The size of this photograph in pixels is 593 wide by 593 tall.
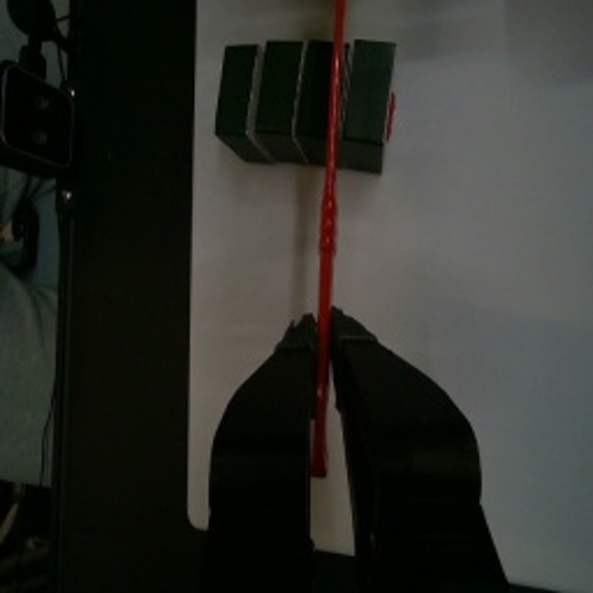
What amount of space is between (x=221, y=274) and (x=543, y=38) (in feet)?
0.64

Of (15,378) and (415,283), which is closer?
(415,283)

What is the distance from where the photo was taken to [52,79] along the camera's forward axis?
0.27 meters

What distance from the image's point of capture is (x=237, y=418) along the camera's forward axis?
0.264ft

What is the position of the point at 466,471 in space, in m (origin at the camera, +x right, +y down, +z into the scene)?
(0.033, 0.026, 0.071)

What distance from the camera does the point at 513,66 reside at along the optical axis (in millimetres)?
181

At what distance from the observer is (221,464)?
72 mm

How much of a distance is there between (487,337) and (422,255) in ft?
0.14

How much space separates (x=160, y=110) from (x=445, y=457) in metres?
0.24

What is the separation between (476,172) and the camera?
0.604ft

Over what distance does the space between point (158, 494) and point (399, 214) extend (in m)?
0.20

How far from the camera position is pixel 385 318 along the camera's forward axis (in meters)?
0.19

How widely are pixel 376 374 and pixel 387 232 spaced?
0.11 m

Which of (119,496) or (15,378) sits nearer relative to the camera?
(119,496)

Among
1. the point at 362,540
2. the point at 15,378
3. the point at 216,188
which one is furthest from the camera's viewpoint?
the point at 15,378

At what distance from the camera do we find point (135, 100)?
0.25 metres

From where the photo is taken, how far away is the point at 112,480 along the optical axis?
0.24m

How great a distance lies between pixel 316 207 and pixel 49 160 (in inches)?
7.10

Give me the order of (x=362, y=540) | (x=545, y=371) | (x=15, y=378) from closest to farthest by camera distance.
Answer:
(x=362, y=540), (x=545, y=371), (x=15, y=378)

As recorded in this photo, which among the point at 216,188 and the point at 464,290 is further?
the point at 216,188

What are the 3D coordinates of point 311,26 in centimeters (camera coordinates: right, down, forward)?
(0.8, -11.9, 21.2)

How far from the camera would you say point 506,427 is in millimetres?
176

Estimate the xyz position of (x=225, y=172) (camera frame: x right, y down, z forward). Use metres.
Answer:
(-0.045, -0.058, 0.223)
